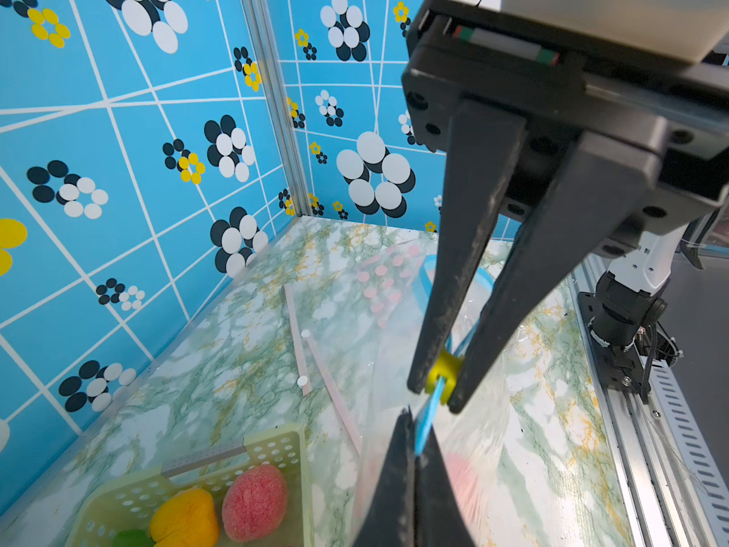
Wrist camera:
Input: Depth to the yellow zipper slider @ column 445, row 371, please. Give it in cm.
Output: 9.2 cm.
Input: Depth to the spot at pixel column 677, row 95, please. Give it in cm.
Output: 6.6 cm.
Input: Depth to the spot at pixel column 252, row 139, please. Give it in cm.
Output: 77.8 cm.
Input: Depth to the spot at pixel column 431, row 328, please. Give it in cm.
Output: 9.0 cm.
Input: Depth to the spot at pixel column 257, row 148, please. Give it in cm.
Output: 79.4 cm.
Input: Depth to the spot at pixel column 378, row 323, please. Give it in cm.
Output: 59.6 cm.
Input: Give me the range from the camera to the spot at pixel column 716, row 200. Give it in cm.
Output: 6.9 cm.
